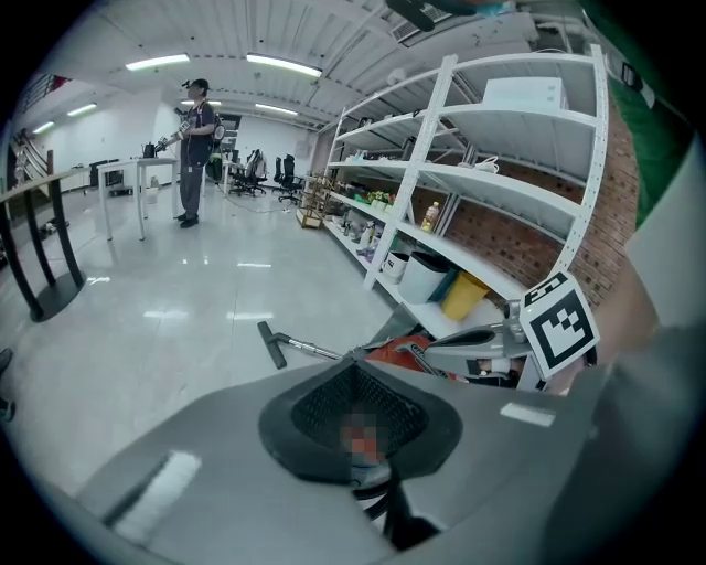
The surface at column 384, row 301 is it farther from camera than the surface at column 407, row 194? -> yep
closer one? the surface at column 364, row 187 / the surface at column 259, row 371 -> the surface at column 259, row 371
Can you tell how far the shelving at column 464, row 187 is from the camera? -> approximately 89 centimeters
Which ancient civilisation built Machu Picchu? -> The Inca civilisation
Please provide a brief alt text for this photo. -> A fisheye view of a bright indoor workspace with storage shelves, tables and a glossy floor.
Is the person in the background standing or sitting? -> The person in the background is standing.
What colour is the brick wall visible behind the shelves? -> Reddish brown
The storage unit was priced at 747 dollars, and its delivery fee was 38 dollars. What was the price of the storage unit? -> The storage unit was priced at 747 dollars.
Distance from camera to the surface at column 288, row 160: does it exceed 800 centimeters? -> nope
